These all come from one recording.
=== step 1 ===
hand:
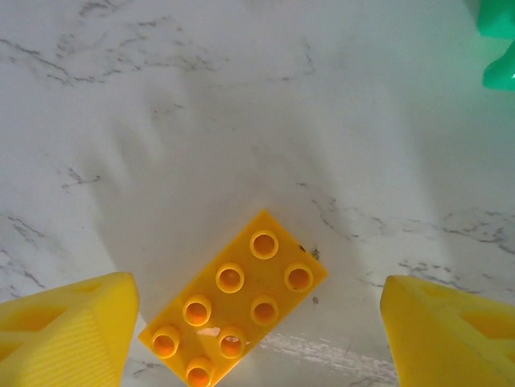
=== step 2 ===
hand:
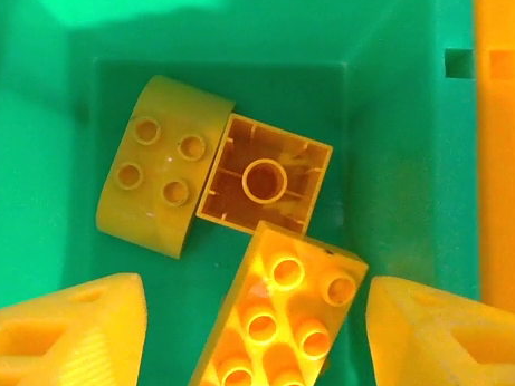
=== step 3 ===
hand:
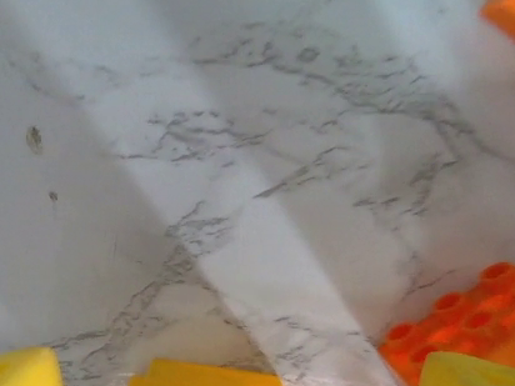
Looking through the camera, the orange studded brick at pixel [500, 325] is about 4.7 inches away.
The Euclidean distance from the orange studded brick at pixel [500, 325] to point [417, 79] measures 2.7 inches.
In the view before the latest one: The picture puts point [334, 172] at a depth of 6.5 inches.
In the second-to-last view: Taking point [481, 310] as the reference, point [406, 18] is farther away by 1.2 inches.
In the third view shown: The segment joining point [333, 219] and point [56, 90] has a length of 3.3 inches.
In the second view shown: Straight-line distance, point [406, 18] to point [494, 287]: 2.6 inches.
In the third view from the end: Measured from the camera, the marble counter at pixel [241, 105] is 4.5 inches away.
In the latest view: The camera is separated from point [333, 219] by 5.6 inches.
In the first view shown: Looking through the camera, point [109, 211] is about 4.6 inches away.
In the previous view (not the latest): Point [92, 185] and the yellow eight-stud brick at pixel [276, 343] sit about 3.5 inches from each other.
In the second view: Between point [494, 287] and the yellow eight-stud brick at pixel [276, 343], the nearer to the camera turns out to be point [494, 287].
